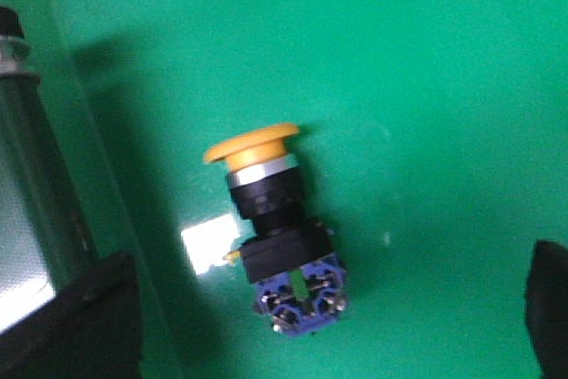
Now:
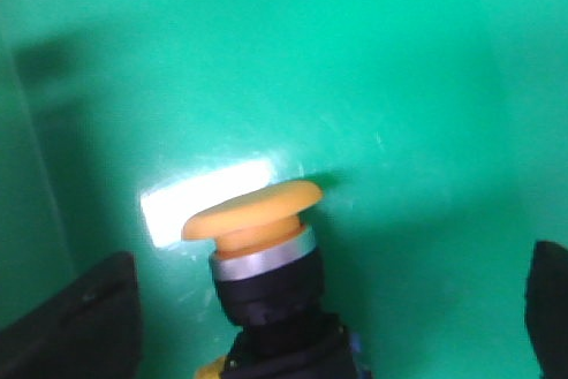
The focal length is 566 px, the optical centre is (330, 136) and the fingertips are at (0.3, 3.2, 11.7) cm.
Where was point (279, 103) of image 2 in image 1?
[266, 81]
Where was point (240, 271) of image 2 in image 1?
[246, 178]
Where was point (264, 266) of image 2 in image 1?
[262, 174]
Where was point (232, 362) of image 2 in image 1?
[246, 243]
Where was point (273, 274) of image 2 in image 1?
[268, 179]
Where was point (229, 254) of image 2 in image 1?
[238, 169]
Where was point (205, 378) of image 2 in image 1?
[230, 255]
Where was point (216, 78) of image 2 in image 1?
[220, 67]
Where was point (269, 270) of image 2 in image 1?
[265, 176]
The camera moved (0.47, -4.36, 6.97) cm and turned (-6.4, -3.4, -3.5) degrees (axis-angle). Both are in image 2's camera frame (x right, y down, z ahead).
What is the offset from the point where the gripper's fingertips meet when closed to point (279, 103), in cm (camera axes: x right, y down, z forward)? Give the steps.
In image 1: (266, 81)
Lens distortion: small
Corrected for the turn = (266, 81) rotated by (6.4, 3.4, 3.5) degrees = (304, 14)
Parallax in y = 14 − 103 = -89 px
Pixels from centre = 14 − 136 = -122 px
Depth = (focal length × move down − pixels from centre × move ahead) / parallax = (566 × (-4.36) − (-122) × 6.97) / (-89) = (-2467.76 − (-850.34)) / (-89) = -1617.42 / (-89) = 18.2 cm
Right of the camera = (x − centre x) × depth / focal length = (279 − 330) × 18.2 / 566 = -1.6 cm
Down from the camera = (y − centre y) × depth / focal length = (103 − 136) × 18.2 / 566 = -1.1 cm
From the fingertips = (right, down, depth) − fingertips = (-1.6, -1.1, 18.2) − (0.3, 3.2, 11.7) = (-1.9, -4.3, 6.5) cm
Between the fingers? no
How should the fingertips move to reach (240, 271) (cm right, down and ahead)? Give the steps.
In image 1: (246, 178)
Lens distortion: small
Corrected for the turn = (246, 178) rotated by (6.4, 3.4, 3.5) degrees = (280, 110)
Parallax in y = 110 − 271 = -161 px
Pixels from centre = 110 − 136 = -26 px
Depth = (focal length × move down − pixels from centre × move ahead) / parallax = (566 × (-4.36) − (-26) × 6.97) / (-161) = (-2467.76 − (-181.22)) / (-161) = -2286.54 / (-161) = 14.2 cm
Right of the camera = (x − centre x) × depth / focal length = (240 − 330) × 14.2 / 566 = -2.3 cm
Down from the camera = (y − centre y) × depth / focal length = (271 − 136) × 14.2 / 566 = 3.4 cm
From the fingertips = (right, down, depth) − fingertips = (-2.3, 3.4, 14.2) − (0.3, 3.2, 11.7) = (-2.6, 0.2, 2.5) cm
Between the fingers? no
